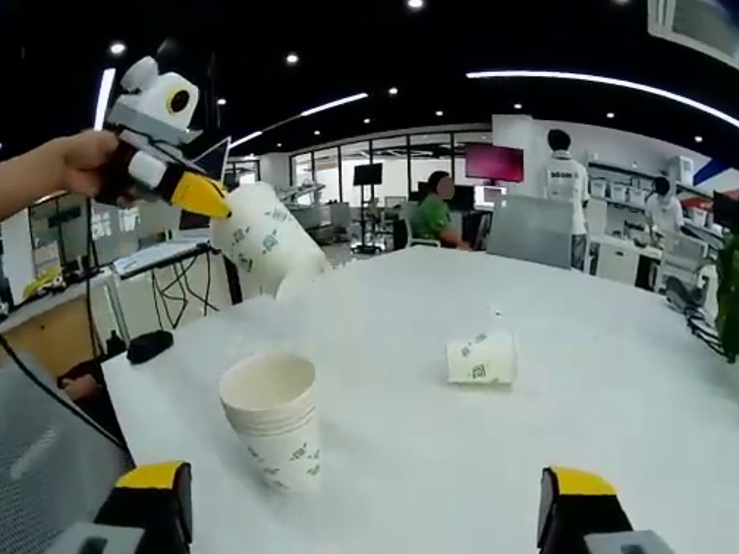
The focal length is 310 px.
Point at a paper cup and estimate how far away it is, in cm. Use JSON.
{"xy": [484, 358], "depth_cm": 33.3}
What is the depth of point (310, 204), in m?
5.181
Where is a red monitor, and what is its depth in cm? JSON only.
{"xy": [487, 160], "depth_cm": 256.8}
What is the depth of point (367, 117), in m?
4.937
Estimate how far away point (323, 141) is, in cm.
515.3
